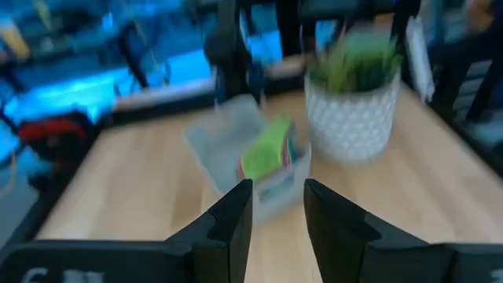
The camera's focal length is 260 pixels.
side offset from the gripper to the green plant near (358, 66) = right 0.124 meters
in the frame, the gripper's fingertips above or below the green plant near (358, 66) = below
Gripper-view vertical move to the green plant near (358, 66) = up
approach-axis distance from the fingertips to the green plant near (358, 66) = 0.244 meters
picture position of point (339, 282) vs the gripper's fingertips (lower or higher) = lower
